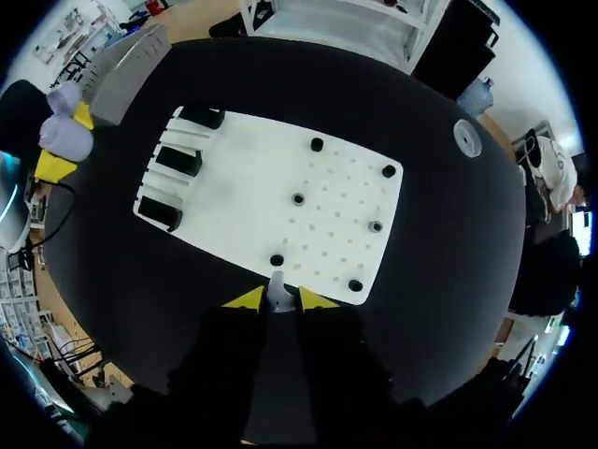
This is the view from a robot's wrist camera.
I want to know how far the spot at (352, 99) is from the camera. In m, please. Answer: 0.206 meters
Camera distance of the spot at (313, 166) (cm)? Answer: 19.4 centimeters
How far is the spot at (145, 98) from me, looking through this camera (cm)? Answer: 23.0 centimeters
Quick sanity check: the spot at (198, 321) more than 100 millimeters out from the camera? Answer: yes
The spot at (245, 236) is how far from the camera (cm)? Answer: 19.1 centimeters
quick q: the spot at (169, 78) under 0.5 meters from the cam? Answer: yes
